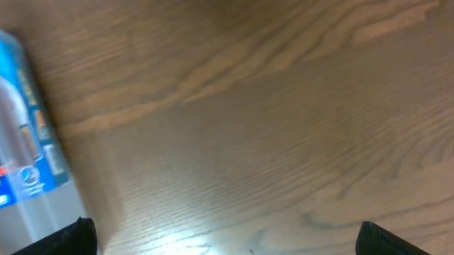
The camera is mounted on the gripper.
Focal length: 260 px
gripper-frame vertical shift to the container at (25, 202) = 3.5 inches down
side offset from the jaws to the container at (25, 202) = 7.9 inches to the left
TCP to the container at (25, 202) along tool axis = 5.5 inches
